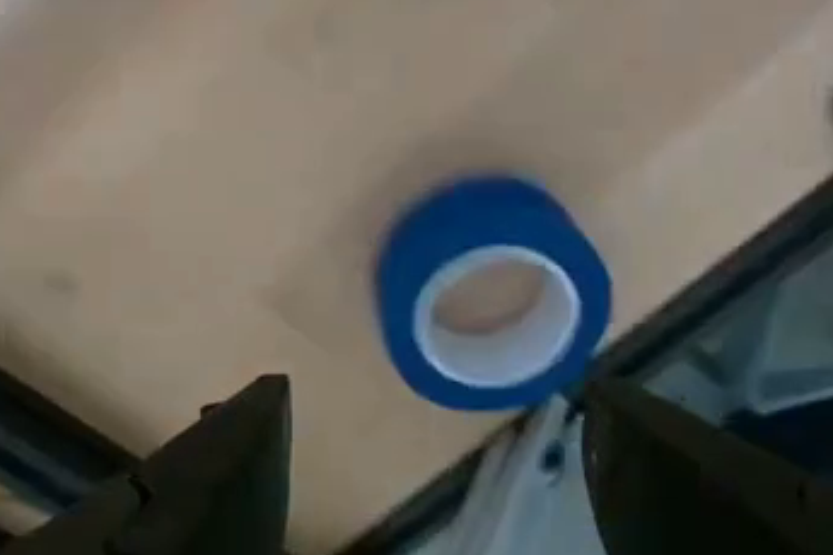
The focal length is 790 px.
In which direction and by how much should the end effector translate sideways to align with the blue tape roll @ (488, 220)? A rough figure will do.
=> Just about 0.02 m to the right.
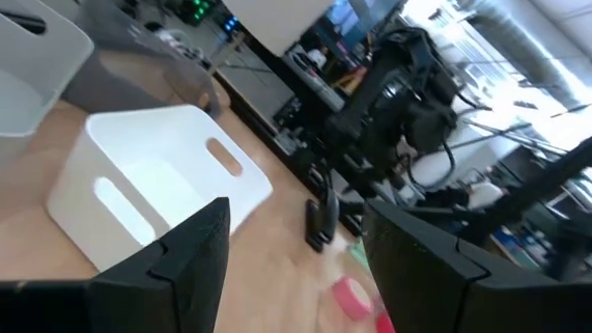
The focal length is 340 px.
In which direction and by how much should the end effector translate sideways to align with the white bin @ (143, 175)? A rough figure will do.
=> Just about 0.14 m to the left.
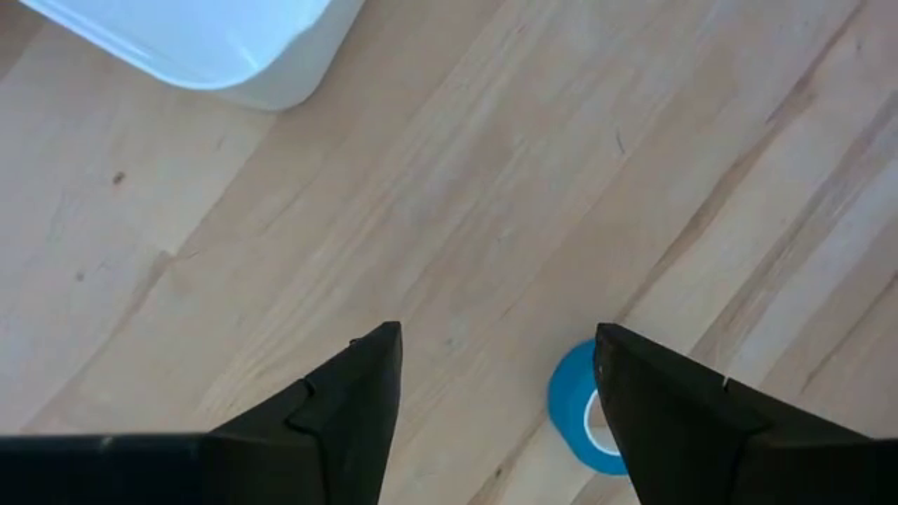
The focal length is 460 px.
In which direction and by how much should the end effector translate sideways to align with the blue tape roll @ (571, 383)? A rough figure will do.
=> Just about 0.05 m to the right.
